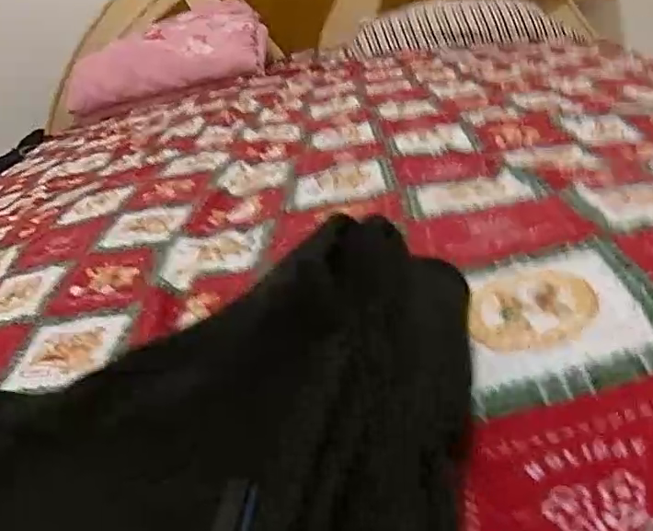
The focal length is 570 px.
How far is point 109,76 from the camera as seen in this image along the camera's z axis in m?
1.427

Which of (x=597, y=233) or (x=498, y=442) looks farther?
(x=597, y=233)

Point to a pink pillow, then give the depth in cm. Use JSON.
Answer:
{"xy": [174, 64], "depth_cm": 140.1}

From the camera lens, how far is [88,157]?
37.82 inches

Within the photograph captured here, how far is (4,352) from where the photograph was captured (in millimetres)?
336

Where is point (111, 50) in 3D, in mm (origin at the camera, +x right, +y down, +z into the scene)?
(-610, -642, 1477)

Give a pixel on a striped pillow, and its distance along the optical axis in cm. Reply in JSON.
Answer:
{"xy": [459, 23], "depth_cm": 138.7}

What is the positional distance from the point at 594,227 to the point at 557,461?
149 millimetres

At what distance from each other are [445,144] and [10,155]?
1694 millimetres

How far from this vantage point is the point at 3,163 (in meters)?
1.627

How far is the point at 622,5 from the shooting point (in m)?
1.540

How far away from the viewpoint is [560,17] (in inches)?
61.17

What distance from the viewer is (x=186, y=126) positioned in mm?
934

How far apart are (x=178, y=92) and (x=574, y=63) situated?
0.965 metres

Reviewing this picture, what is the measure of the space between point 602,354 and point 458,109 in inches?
21.48

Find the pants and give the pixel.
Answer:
(119, 460)

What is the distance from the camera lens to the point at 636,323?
0.538ft

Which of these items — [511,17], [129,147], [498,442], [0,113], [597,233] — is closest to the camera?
[498,442]

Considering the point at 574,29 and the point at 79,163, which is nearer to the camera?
the point at 79,163

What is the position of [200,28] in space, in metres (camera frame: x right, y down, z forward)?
(-0.343, -0.673, 1.462)
